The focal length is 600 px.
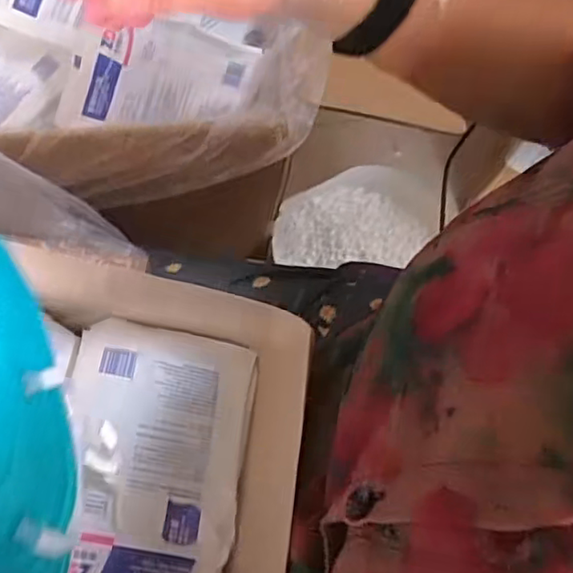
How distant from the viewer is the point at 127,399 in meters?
0.40

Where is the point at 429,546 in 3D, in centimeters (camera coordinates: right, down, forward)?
(4.6, 8.4, 20.6)

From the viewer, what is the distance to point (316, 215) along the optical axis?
35.85 inches

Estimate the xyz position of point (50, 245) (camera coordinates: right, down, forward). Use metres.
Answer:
(-0.207, -0.036, 0.506)

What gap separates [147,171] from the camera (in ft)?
1.85

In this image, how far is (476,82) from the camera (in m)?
0.39

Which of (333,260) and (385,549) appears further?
(333,260)

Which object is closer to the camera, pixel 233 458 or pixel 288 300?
pixel 233 458

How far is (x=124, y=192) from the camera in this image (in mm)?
596

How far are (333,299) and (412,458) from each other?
0.30m

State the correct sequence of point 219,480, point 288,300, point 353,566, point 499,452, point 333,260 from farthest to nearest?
point 333,260, point 288,300, point 219,480, point 353,566, point 499,452

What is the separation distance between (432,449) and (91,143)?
43.9cm

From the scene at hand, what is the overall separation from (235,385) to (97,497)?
0.12 meters

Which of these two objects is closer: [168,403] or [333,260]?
[168,403]

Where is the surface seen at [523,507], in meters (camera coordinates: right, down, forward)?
(0.069, 0.064, 0.188)

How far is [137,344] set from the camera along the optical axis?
419mm

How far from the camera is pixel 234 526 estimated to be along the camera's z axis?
0.40m

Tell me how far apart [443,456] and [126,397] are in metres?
0.25

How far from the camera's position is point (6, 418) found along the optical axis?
0.667 ft

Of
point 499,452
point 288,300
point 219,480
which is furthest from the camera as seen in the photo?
point 288,300

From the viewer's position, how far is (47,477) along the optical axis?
0.22 m

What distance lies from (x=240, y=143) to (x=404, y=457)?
39.7cm

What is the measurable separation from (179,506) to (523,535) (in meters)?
0.26
